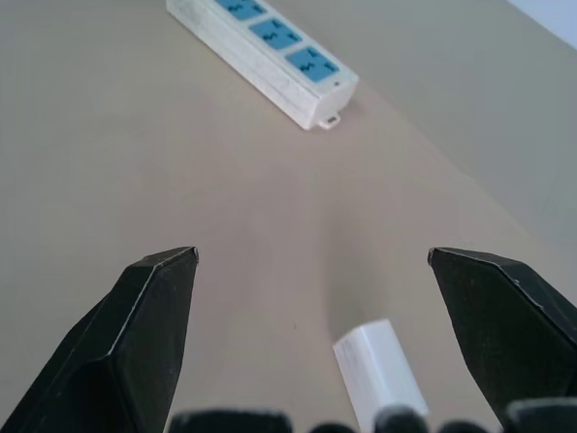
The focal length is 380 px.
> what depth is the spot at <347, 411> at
around 0.209 metres
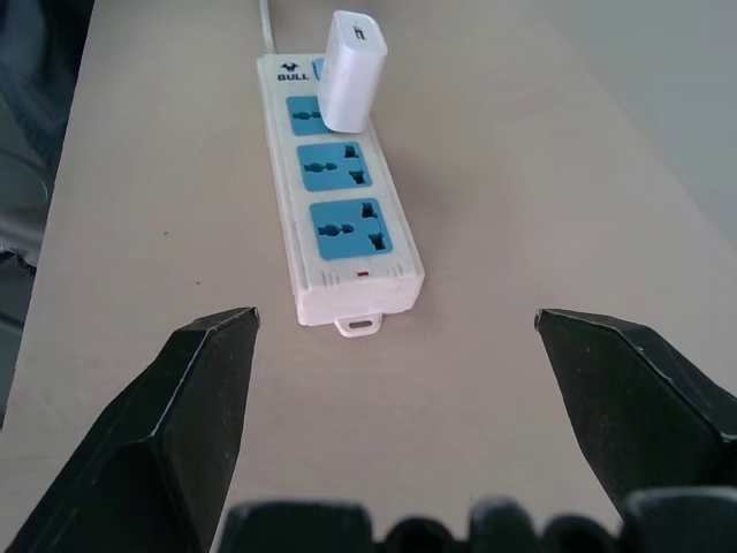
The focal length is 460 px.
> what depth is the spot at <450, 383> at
around 0.218 metres
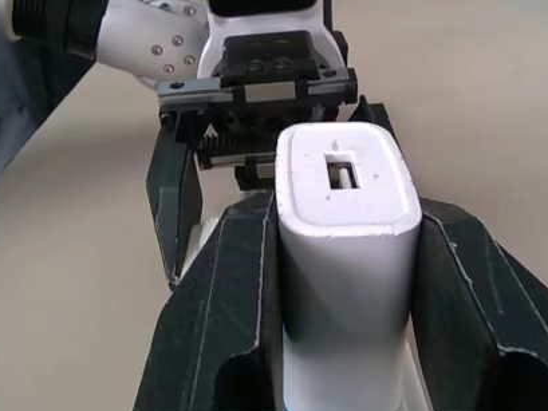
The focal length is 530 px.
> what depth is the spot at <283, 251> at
around 0.083 metres
